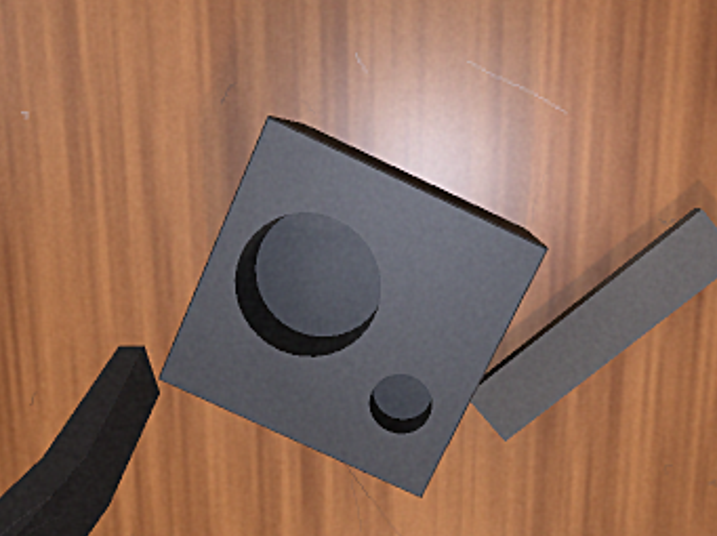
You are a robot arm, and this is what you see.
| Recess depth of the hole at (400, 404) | 8 millimetres |
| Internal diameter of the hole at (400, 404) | 13 millimetres |
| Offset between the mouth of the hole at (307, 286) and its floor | 16 millimetres |
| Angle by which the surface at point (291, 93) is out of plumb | 90 deg |
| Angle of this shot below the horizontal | 78 deg |
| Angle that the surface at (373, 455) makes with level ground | 0 deg |
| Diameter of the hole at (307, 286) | 30 millimetres |
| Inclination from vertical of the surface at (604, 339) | 90 deg |
